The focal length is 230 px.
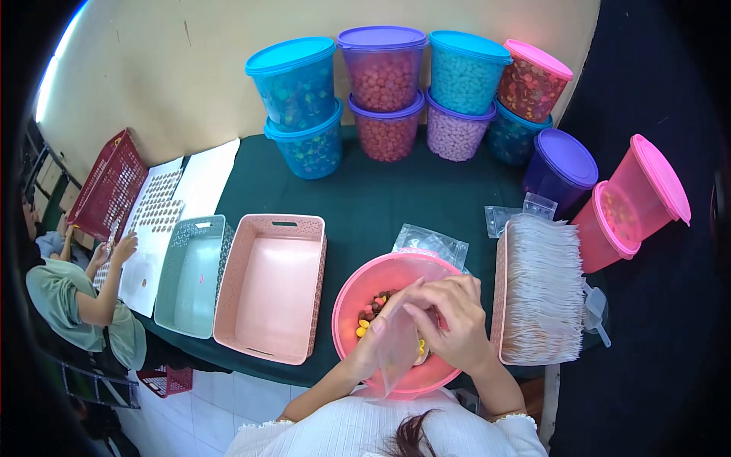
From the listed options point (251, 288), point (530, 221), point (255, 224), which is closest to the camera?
point (530, 221)

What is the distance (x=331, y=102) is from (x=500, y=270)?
0.554 metres

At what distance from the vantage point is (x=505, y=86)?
1.594 feet

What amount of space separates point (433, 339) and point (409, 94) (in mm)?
523

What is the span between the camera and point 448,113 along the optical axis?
1.752 feet

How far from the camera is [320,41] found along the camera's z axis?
40.4cm

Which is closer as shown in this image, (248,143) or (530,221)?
(530,221)

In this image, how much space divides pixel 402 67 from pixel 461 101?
0.546 ft

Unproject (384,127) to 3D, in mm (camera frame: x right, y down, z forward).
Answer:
(32, -239, 563)

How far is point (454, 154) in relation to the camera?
646 mm

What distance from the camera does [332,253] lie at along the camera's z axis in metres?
0.549

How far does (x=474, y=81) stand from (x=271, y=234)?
2.059 ft

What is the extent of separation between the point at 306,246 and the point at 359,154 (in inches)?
13.90

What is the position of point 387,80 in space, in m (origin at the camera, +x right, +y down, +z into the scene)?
(0.036, -0.311, 0.448)

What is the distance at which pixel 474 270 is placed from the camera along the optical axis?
50.8 centimetres

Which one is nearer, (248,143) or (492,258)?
(492,258)

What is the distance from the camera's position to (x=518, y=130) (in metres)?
0.534

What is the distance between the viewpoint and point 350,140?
779 millimetres

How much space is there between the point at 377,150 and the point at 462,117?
0.842ft

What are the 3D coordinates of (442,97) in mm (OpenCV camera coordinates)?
(181, -317, 517)

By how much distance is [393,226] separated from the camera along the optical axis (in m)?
0.578

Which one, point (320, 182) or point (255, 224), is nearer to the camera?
point (255, 224)

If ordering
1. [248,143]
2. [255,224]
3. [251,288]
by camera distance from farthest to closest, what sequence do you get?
[248,143] > [255,224] > [251,288]
